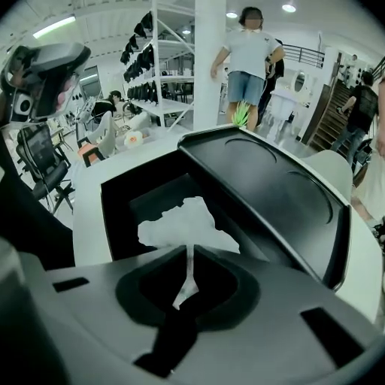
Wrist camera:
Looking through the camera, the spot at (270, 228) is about 85mm away.
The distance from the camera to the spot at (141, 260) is 69mm.
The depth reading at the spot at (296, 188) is 111mm.
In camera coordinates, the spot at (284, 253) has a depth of 74mm.
